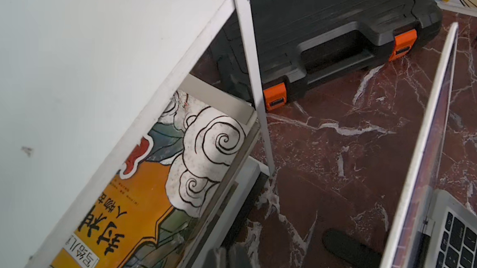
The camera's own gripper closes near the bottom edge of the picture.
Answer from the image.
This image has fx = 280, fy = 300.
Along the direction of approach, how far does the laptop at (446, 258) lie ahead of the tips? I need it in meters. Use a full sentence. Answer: The along-axis distance from the fingertips to the laptop at (446, 258) works out to 0.112 m.
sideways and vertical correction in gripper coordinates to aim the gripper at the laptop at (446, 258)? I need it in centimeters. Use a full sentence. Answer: The alignment correction needed for the laptop at (446, 258) in the gripper's frame is 21.3 cm right and 16.0 cm down.
